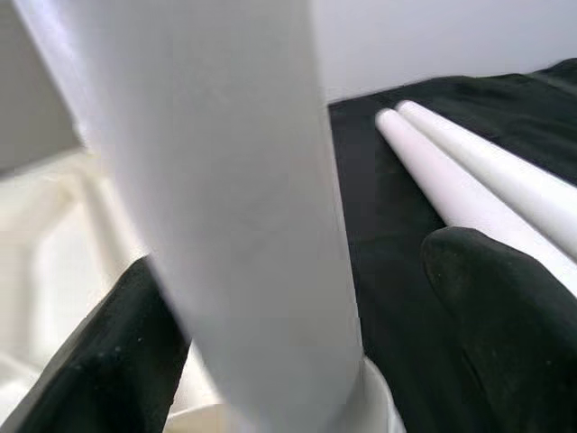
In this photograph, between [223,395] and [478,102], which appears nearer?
[223,395]

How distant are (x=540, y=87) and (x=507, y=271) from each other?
505 mm

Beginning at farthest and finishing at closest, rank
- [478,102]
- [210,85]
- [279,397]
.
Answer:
1. [478,102]
2. [279,397]
3. [210,85]

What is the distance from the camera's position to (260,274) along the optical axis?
0.207ft

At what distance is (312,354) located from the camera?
7.5 cm

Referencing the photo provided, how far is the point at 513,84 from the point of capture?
469 mm

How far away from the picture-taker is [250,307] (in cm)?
6.5

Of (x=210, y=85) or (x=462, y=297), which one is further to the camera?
(x=462, y=297)

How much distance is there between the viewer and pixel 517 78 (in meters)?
0.471

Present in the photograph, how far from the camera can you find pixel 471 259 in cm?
7.9

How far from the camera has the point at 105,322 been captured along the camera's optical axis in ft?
0.205

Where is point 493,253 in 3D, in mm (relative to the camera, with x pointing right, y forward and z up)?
(43, 76, -9)

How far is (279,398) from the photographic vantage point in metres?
0.076

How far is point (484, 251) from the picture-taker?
7.8cm

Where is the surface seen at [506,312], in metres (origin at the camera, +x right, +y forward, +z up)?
(0.040, 0.067, -0.019)

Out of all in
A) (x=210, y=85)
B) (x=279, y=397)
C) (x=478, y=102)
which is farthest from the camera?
(x=478, y=102)

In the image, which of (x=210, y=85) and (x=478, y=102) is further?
(x=478, y=102)

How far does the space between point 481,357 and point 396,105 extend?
475 mm

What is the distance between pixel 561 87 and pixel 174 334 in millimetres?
553

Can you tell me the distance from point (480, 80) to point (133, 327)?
0.534 m

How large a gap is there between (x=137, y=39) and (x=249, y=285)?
0.042 m

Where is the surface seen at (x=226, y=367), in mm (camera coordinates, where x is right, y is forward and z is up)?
(-12, 72, -31)

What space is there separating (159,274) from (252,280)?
0.75 inches
